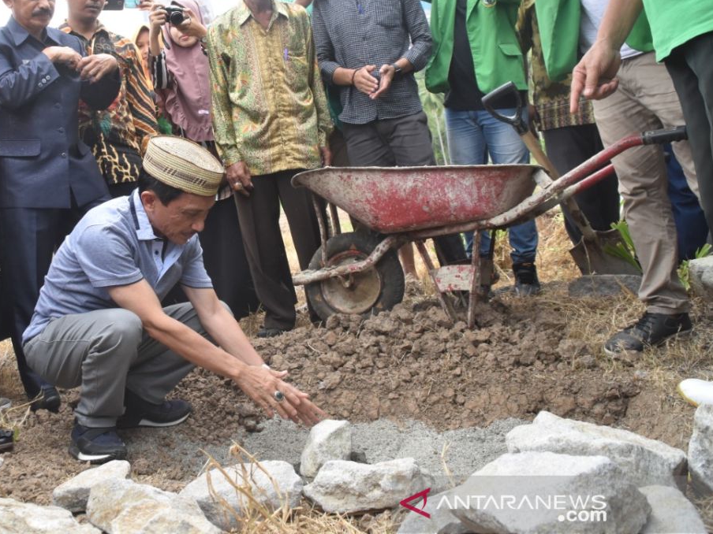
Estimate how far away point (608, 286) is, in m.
4.045
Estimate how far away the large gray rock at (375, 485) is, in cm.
220.7
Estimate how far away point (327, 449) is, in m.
2.518
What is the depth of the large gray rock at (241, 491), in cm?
228.1
